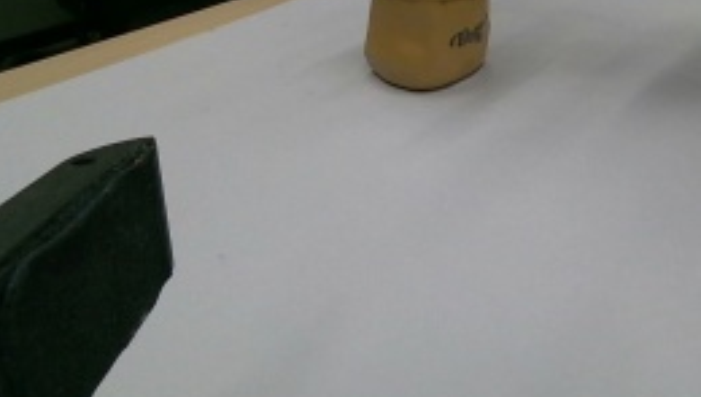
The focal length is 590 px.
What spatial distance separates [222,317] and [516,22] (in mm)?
348

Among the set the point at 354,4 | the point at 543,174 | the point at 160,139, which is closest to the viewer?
the point at 543,174

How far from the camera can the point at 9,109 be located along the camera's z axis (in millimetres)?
380

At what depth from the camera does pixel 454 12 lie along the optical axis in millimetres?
343

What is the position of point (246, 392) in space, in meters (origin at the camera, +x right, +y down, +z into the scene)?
(-0.034, 0.065, 0.206)

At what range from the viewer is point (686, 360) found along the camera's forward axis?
0.659ft

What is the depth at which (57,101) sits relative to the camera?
1.266 ft

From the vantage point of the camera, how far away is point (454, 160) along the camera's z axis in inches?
12.17

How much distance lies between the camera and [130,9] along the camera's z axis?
1203mm

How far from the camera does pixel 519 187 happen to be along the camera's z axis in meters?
0.287

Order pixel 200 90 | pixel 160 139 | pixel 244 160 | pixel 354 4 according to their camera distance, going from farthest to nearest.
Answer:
pixel 354 4, pixel 200 90, pixel 160 139, pixel 244 160

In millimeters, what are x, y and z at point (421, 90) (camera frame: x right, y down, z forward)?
(47, -70, 373)

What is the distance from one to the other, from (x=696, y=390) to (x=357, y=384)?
0.116m

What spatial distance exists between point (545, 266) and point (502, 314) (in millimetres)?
35

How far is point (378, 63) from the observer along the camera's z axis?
1.229 ft

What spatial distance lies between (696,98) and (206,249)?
12.08 inches

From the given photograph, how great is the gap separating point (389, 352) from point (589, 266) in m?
0.095

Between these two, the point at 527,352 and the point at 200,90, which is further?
the point at 200,90

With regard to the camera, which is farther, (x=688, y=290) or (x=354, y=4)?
(x=354, y=4)

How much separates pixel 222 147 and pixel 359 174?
8.2 cm

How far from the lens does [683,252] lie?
243 mm

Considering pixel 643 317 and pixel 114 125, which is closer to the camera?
pixel 643 317

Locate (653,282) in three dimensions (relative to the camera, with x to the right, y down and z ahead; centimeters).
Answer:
(12.5, 3.5, 23.1)
